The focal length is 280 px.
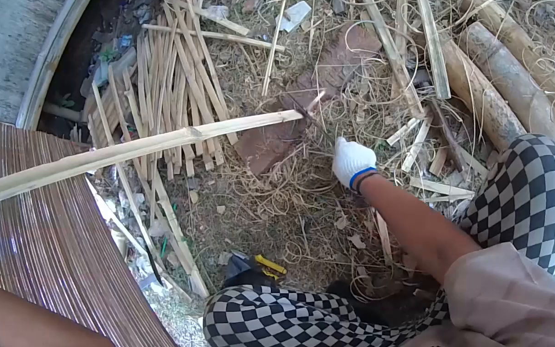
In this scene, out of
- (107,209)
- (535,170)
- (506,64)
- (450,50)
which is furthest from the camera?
(107,209)

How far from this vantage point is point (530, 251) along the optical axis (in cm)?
22.1

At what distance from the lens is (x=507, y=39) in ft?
1.486

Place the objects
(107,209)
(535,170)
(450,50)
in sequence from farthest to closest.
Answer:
(107,209)
(450,50)
(535,170)

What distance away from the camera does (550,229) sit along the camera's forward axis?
20.0 cm

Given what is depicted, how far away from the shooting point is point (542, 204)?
0.204 metres

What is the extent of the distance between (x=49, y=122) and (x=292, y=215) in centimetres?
146.1

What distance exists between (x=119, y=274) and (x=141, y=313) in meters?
0.158

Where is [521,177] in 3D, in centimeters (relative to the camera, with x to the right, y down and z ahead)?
(27.0, 0.7, 22.6)

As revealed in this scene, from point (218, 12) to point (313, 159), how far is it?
0.675 m

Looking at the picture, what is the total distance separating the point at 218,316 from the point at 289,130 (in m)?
0.506

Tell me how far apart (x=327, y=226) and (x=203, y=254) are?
16.65 inches

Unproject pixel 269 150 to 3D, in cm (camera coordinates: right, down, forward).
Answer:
(-2.3, -6.2, 76.3)

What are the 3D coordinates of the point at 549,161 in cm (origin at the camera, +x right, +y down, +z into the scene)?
(29.8, -1.0, 19.9)

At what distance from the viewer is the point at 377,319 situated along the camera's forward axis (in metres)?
0.631

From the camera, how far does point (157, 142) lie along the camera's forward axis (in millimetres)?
377

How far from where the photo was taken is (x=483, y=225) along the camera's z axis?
293 millimetres

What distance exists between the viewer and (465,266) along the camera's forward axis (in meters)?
0.247

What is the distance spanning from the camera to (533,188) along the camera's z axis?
0.212 meters

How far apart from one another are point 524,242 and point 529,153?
0.346 ft

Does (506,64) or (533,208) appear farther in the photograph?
(506,64)
